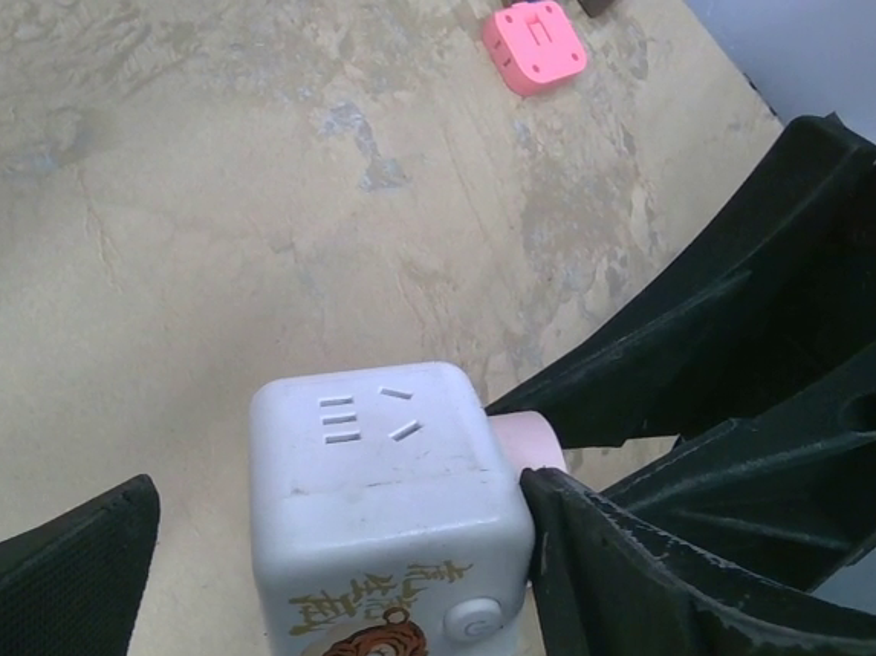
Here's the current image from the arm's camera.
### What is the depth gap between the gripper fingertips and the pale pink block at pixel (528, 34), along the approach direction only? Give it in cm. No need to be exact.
36 cm

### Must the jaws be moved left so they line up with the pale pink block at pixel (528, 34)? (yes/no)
no

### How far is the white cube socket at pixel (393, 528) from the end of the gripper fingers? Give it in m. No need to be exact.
0.03 m

